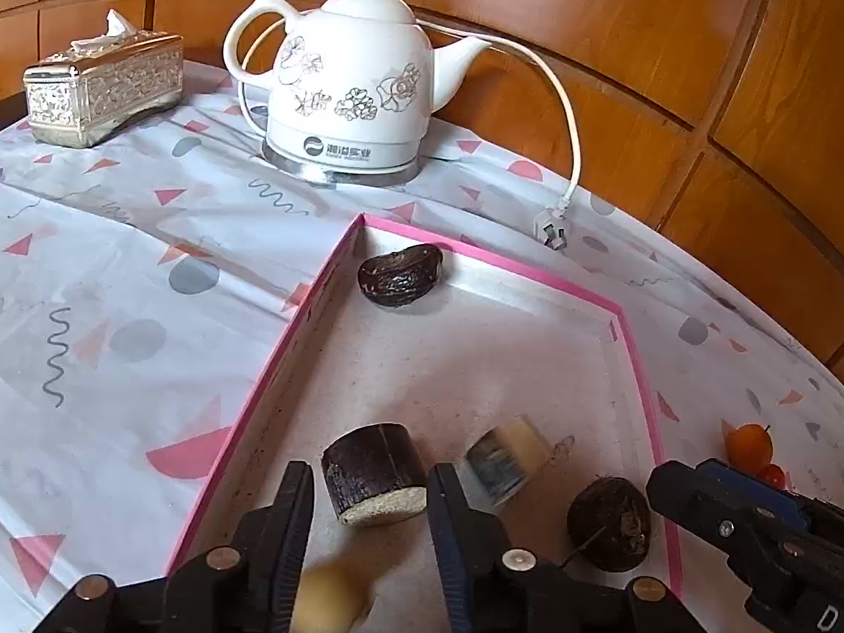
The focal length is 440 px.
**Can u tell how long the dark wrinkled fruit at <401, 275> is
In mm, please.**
47

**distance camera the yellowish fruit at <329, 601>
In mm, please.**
135

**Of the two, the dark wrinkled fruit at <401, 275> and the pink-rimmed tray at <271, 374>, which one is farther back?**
dark wrinkled fruit

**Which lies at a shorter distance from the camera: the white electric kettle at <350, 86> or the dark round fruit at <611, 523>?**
dark round fruit

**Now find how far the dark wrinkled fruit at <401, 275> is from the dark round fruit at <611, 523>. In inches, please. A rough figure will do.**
6

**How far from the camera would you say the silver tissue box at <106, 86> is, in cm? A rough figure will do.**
33

